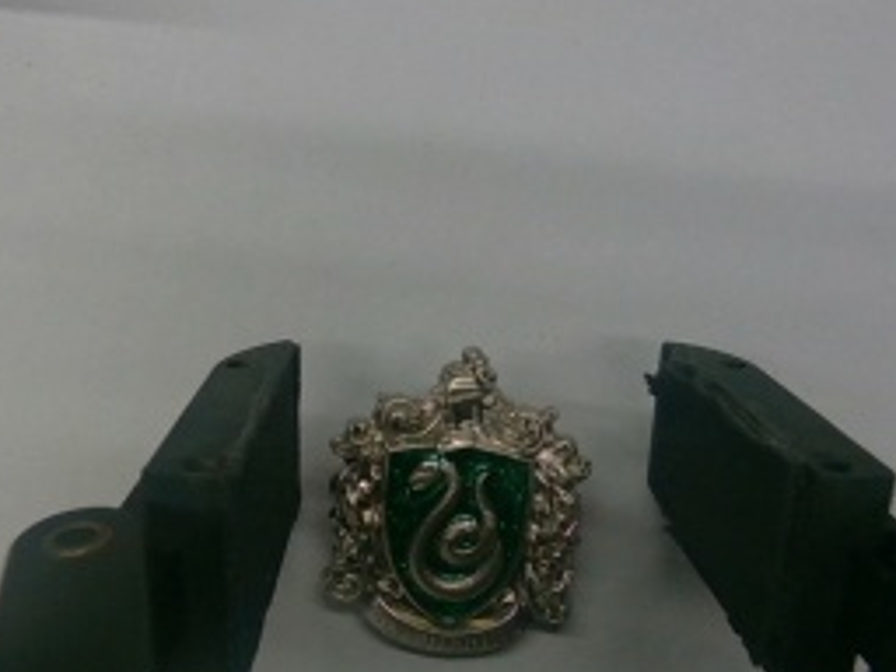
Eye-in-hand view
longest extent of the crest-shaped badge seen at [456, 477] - 3.8 cm
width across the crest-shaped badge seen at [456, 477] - 2.7 cm
